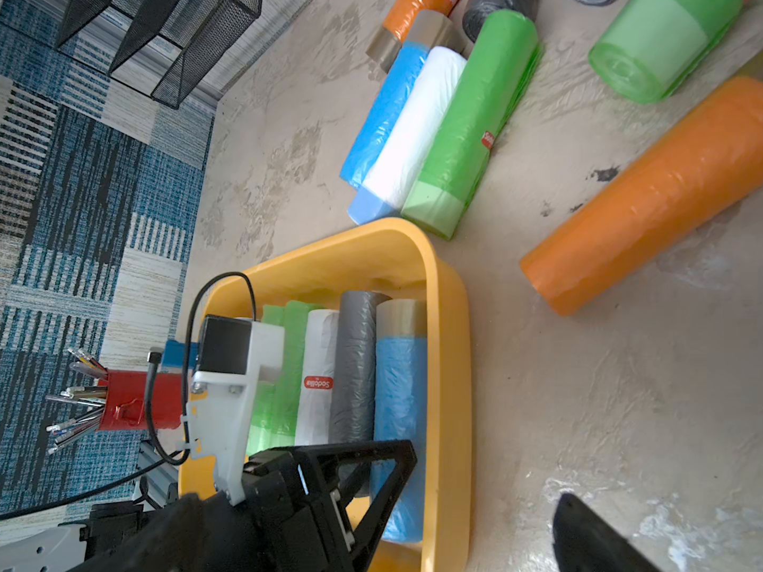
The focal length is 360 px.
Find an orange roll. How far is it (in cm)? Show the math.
Location: (739, 140)
Endpoints: (637, 160), (689, 232)
Size in the image = √((689 − 637)² + (232 − 160)²) = 89 px
Real size ≈ 4.1 cm
Distance = focal length × real size / size in the image = 360 × 4.1 / 89 = 16.6 cm
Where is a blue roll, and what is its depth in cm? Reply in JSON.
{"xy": [400, 81], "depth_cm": 31.7}
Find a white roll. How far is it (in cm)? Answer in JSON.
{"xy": [322, 322], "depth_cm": 32.3}
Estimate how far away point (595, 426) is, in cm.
20.5
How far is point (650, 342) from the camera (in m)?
0.20
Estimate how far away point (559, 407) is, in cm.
21.9
